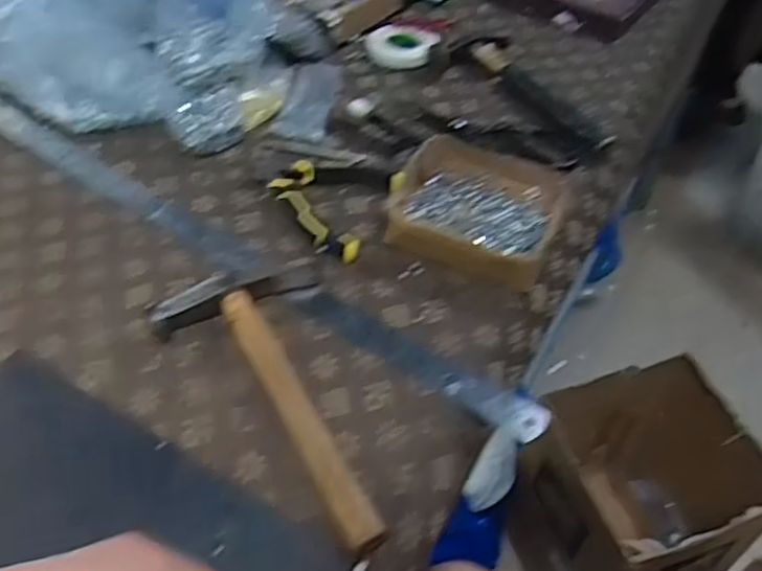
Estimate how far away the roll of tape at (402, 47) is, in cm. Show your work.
Opposite edges: (364, 36), (440, 41)
Actual size ≈ 8.8 cm
Apparent size = √((440 - 364)² + (41 - 36)²) = 76 px
Focal length ≈ 750 px
Depth = focal length × actual size / apparent size = 750 × 8.8 / 76 = 86.8 cm
